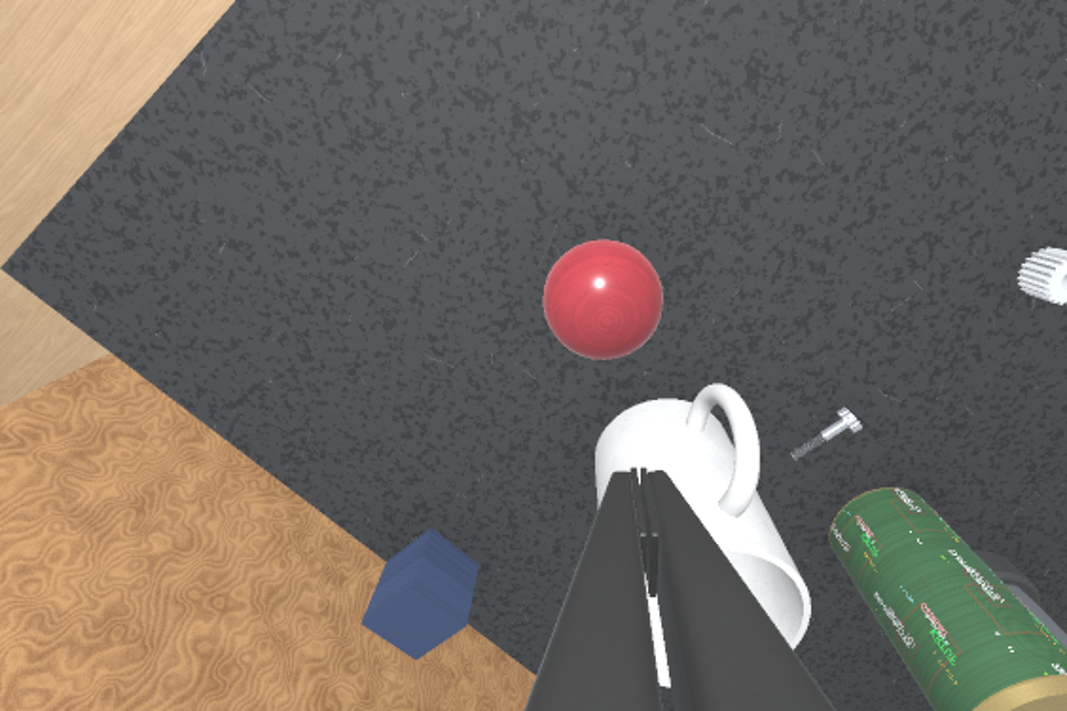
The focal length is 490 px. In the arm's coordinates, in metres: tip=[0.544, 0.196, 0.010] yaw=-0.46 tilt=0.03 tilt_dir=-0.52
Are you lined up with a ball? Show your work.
Ball: at (603, 300)
Where the gripper would land: (602, 312)
Offset right in the picture: about 0.001 m
Offset up in the picture: about 0.005 m
Picture right, in the arm's axes = (cos(yaw), sin(yaw)) = (cos(-0.46), sin(-0.46)) = (0.896, -0.444)
Picture up, in the arm's axes = (-sin(yaw), cos(yaw)) = (0.444, 0.896)
Move = offset right * picture right + offset up * picture up = 0.001 * (0.896, -0.444) + 0.005 * (0.444, 0.896) = (0.003, 0.004) m
Target = tip + move = (0.544, 0.196) + (0.003, 0.004) = (0.547, 0.200) m
Length of the move = sqrt(0.003^2 + 0.004^2) = 0.005 m
Lined up (within 0.02 m)? 0.005 < 0.02, so yes
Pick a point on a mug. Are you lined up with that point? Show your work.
Mug: at (704, 486)
Where the gripper would land: (602, 312)
Offset right in the picture: about 0.044 m
Offset up in the picture: about -0.077 m
Picture right, in the arm's axes = (cos(yaw), sin(yaw)) = (cos(-0.46), sin(-0.46)) = (0.896, -0.444)
Picture up, in the arm's axes = (-sin(yaw), cos(yaw)) = (0.444, 0.896)
Move = offset right * picture right + offset up * picture up = 0.044 * (0.896, -0.444) + (-0.077) * (0.444, 0.896) = (0.005, -0.089) m
Target = tip + move = (0.544, 0.196) + (0.005, -0.089) = (0.549, 0.107) m
Length of the move = sqrt(0.005^2 + (-0.089)^2) = 0.089 m
Lined up (within 0.02 m)? 0.089 >= 0.02, so no
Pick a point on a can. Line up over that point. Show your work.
Can: at (969, 638)
Where the gripper would land: (602, 312)
Offset right in the picture: about 0.166 m
Offset up in the picture: about -0.149 m
Picture right, in the arm's axes = (cos(yaw), sin(yaw)) = (cos(-0.46), sin(-0.46)) = (0.896, -0.444)
Picture up, in the arm's axes = (-sin(yaw), cos(yaw)) = (0.444, 0.896)
Move = offset right * picture right + offset up * picture up = 0.166 * (0.896, -0.444) + (-0.149) * (0.444, 0.896) = (0.083, -0.207) m
Target = tip + move = (0.544, 0.196) + (0.083, -0.207) = (0.627, -0.011) m
Length of the move = sqrt(0.083^2 + (-0.207)^2) = 0.223 m
Lined up already (within 0.02 m)? 0.223 >= 0.02, so no
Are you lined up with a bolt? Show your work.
Bolt: at (831, 431)
Where the gripper would land: (602, 312)
Offset right in the picture: about 0.137 m
Offset up in the picture: about -0.096 m
Picture right, in the arm's axes = (cos(yaw), sin(yaw)) = (cos(-0.46), sin(-0.46)) = (0.896, -0.444)
Picture up, in the arm's axes = (-sin(yaw), cos(yaw)) = (0.444, 0.896)
Move = offset right * picture right + offset up * picture up = 0.137 * (0.896, -0.444) + (-0.096) * (0.444, 0.896) = (0.080, -0.147) m
Target = tip + move = (0.544, 0.196) + (0.080, -0.147) = (0.624, 0.049) m
Length of the move = sqrt(0.080^2 + (-0.147)^2) = 0.167 m
Lined up (within 0.02 m)? 0.167 >= 0.02, so no
